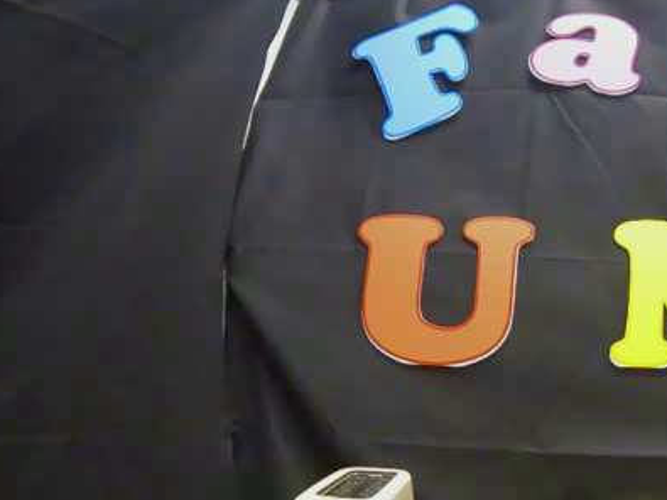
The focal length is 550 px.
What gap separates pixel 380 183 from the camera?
961mm

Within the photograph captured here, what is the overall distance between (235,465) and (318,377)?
25.0 cm

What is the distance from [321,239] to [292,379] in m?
0.277

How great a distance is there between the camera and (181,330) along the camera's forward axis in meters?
0.907

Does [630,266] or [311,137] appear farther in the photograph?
[311,137]

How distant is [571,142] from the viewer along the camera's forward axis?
84.5 centimetres

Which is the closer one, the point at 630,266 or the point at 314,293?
the point at 630,266

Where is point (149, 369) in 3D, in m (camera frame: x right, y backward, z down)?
(-0.323, -0.852, 0.190)

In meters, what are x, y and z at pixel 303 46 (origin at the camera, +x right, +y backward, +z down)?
(-0.116, -1.109, -0.489)

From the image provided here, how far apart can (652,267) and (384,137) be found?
0.543 meters

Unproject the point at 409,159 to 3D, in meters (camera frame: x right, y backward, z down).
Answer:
(0.124, -0.951, -0.179)

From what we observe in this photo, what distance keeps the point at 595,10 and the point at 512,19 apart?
0.529 ft

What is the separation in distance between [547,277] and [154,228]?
26.11 inches

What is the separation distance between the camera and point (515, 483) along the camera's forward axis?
0.737 metres

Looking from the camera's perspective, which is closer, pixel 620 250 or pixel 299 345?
pixel 620 250

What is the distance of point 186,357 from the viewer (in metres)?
0.904

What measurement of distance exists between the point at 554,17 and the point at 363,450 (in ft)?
3.166

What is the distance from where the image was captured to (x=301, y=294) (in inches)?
38.08

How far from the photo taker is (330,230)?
38.36 inches

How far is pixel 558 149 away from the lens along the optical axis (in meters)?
0.851

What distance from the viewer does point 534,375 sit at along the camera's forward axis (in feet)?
2.524
